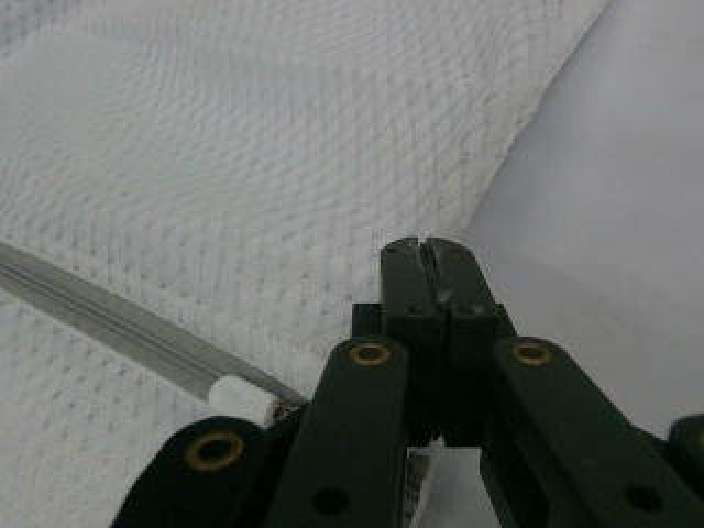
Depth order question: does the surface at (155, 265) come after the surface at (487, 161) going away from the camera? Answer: Yes
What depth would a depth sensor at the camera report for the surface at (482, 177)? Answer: Approximately 13.6 cm
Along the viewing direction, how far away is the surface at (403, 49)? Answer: Approximately 18.4 cm
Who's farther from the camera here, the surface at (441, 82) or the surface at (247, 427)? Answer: The surface at (441, 82)
